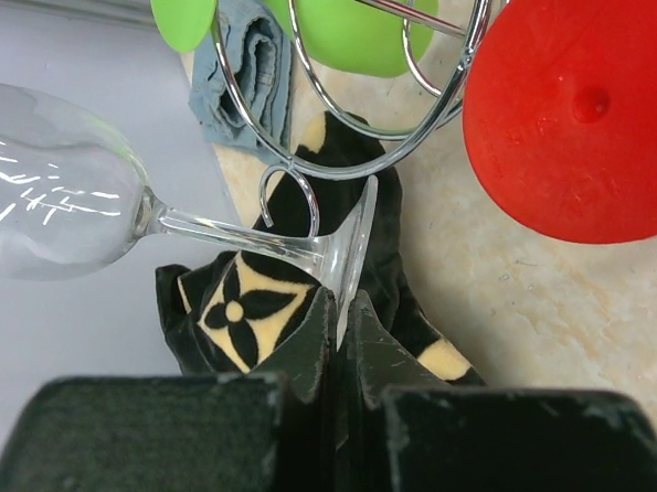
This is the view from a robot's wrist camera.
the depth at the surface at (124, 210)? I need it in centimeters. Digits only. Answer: 17.0
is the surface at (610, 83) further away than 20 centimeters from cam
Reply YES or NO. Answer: NO
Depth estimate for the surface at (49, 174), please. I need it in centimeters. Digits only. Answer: 16.3
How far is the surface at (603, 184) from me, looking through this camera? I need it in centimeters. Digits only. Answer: 11.4
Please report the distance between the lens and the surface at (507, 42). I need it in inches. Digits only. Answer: 4.8
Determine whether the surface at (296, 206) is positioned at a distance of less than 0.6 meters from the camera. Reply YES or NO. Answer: YES
